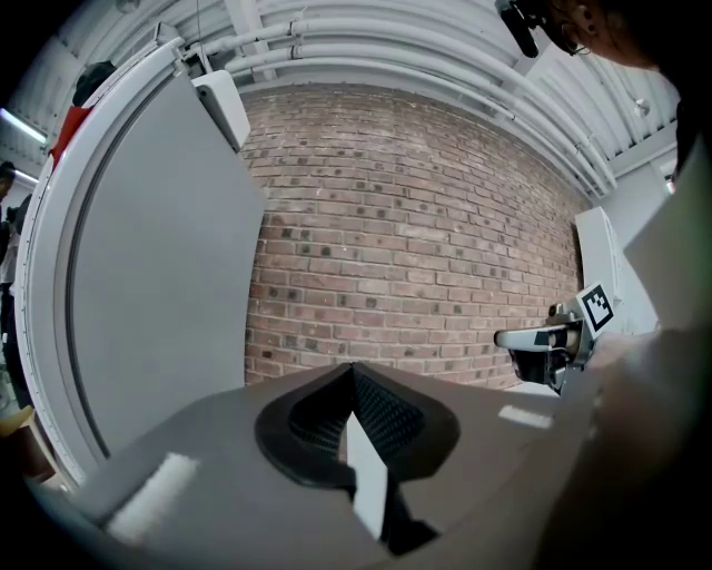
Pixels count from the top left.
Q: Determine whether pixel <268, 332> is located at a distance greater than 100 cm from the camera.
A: no
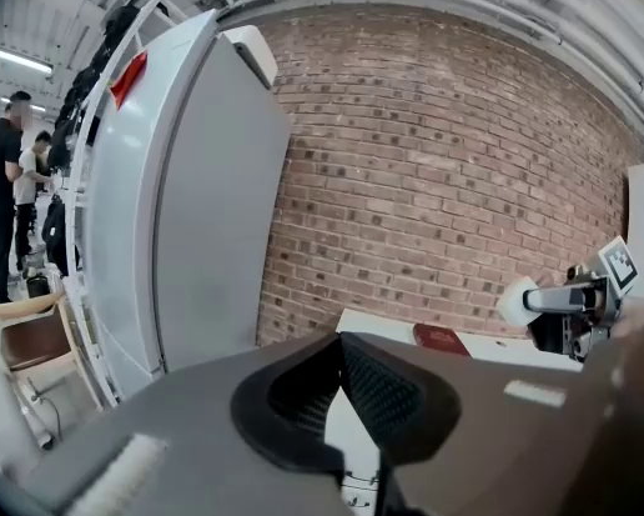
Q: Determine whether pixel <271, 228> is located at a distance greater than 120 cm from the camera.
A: no
